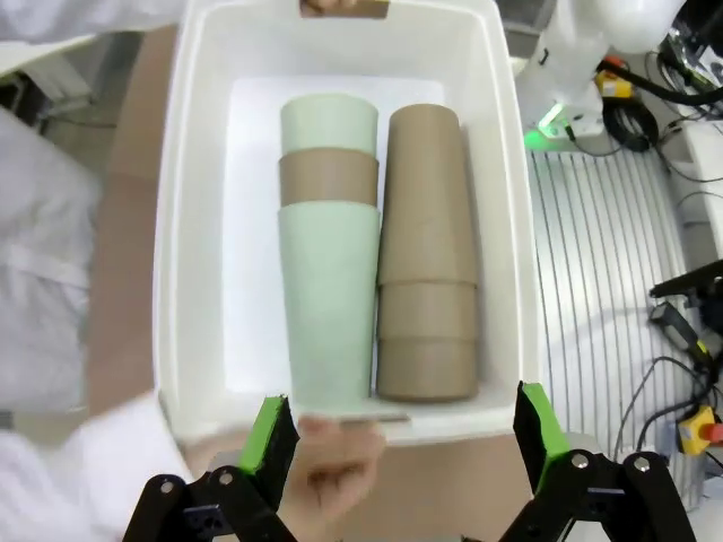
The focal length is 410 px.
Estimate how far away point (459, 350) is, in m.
0.277
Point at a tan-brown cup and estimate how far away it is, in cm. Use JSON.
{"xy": [314, 174], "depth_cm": 27.7}
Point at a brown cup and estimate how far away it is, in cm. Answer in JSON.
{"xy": [420, 372], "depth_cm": 27.2}
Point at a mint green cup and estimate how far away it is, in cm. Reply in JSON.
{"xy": [318, 121], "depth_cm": 27.7}
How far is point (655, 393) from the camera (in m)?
0.622
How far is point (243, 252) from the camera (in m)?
0.330
